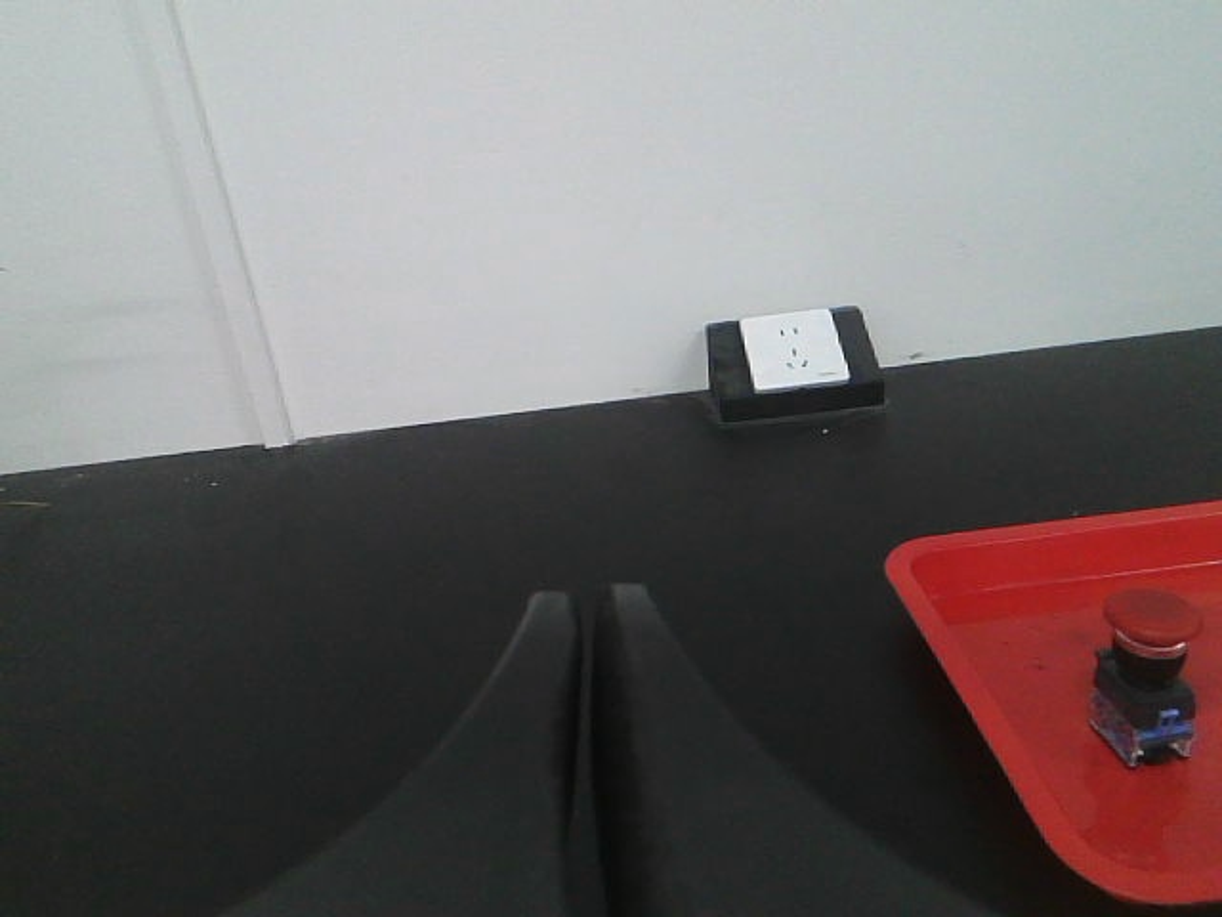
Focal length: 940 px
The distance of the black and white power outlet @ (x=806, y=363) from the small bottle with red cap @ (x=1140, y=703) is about 47.1 centimetres.
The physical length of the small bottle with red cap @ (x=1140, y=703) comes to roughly 7.9 centimetres.
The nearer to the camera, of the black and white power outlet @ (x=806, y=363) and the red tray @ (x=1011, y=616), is the red tray.
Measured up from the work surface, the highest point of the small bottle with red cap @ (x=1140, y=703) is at 7.8 centimetres.
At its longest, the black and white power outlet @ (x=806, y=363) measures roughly 14.9 centimetres.
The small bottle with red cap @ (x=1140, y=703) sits 41.9 centimetres from the camera.
